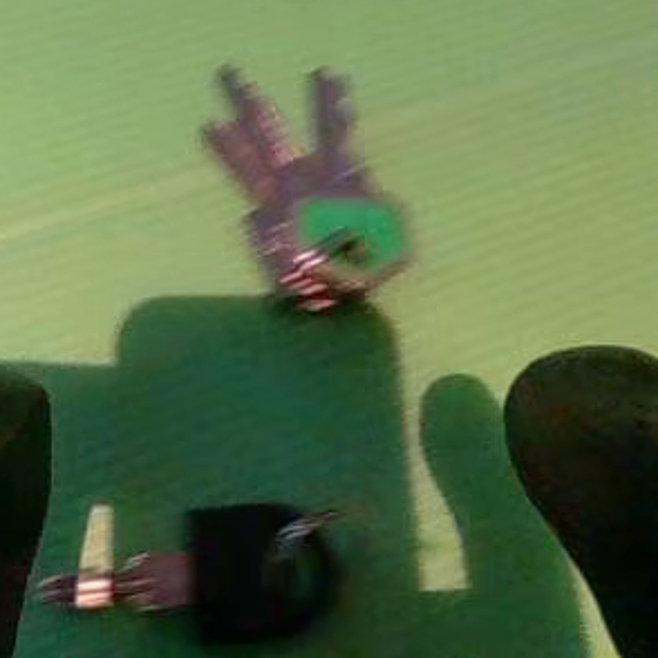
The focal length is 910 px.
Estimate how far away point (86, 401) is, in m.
0.138
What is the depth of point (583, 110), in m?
0.164
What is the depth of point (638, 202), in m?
0.158
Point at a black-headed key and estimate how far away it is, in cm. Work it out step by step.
Position in the image: (254, 574)
Edges: (41, 585), (336, 567)
Apparent span = sqrt((336 - 41)^2 + (585 - 567)^2) = 296 px
True span ≈ 4.2 cm
Depth = focal length * true span / apparent span = 910 * 4.2 / 296 = 12.9 cm
